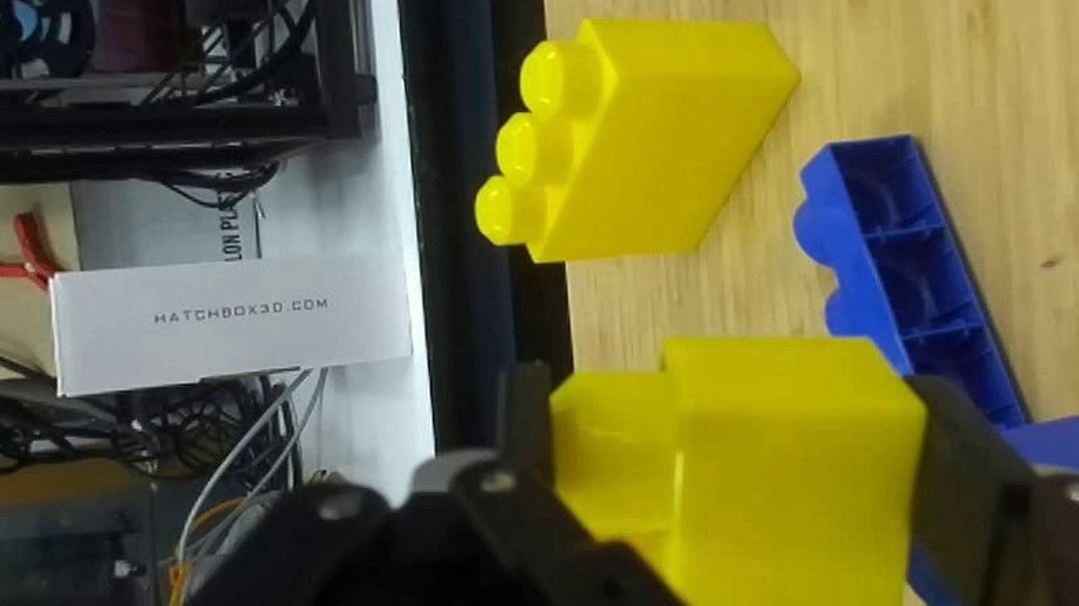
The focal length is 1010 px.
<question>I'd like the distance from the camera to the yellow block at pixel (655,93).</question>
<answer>35.2 cm</answer>
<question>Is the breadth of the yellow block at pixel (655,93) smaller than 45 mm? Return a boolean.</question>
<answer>false</answer>
